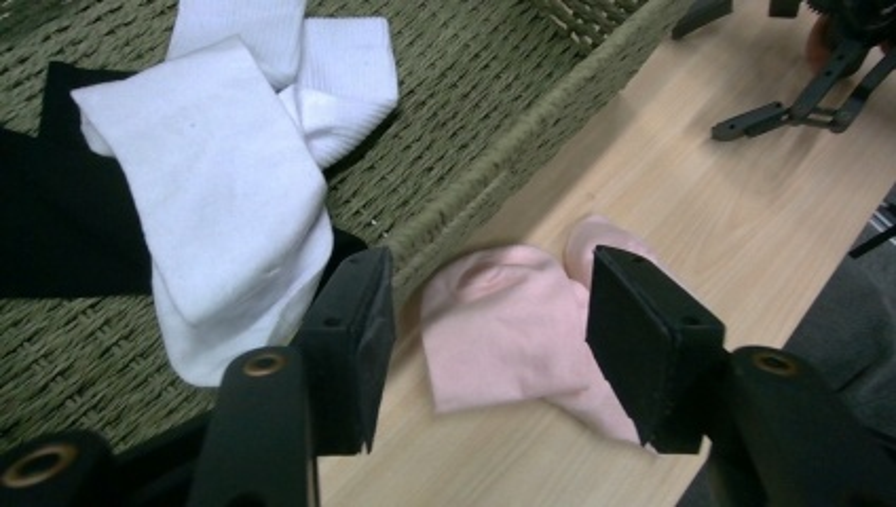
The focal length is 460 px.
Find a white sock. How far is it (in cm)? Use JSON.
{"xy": [222, 174], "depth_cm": 21.4}
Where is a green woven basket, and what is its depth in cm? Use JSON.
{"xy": [514, 66], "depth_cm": 29.4}
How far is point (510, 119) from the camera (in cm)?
28.2
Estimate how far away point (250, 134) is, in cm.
22.2
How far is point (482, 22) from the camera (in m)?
0.299
